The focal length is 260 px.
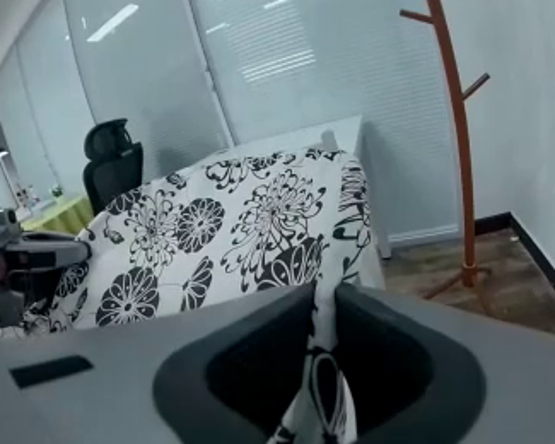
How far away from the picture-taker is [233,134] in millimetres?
1368

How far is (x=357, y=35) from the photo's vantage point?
2.879ft

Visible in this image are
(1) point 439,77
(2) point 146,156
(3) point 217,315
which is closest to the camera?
(3) point 217,315

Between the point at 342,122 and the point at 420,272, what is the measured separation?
871mm

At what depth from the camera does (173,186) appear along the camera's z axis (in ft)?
1.196

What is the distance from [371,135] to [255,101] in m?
0.614

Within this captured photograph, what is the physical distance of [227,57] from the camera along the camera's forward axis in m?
1.146

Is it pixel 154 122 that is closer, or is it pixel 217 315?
pixel 217 315

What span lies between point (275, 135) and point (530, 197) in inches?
51.58

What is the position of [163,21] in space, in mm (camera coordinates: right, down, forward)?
(-705, -1064, 1146)

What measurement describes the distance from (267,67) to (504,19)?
1.075 metres

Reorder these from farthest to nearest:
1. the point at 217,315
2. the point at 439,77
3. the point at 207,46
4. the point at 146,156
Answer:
the point at 146,156, the point at 207,46, the point at 439,77, the point at 217,315

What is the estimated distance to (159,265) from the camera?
299mm

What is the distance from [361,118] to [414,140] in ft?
0.899

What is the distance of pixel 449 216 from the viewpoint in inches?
45.48

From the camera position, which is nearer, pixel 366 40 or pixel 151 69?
pixel 366 40

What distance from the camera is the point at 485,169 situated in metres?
0.938

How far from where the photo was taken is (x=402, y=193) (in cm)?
122.0

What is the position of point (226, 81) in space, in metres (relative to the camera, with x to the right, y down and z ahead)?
(-0.292, -0.711, 1.216)

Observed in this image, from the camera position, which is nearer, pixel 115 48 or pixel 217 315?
pixel 217 315

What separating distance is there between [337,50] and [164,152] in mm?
1194

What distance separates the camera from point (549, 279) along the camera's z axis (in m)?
0.764

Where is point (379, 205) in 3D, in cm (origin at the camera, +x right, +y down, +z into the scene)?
(54.8, -7.3, 132.6)
